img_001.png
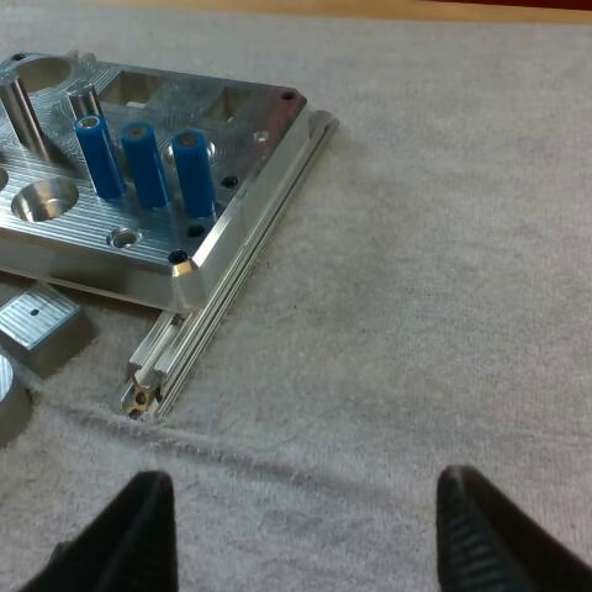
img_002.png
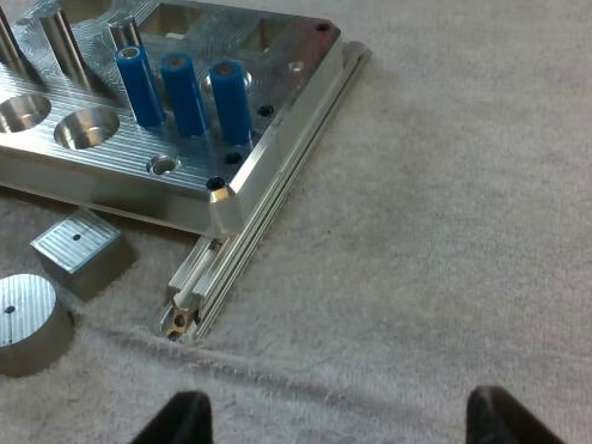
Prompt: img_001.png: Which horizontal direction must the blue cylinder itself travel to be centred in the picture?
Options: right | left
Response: right

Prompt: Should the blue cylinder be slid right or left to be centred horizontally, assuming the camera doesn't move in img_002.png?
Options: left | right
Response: right

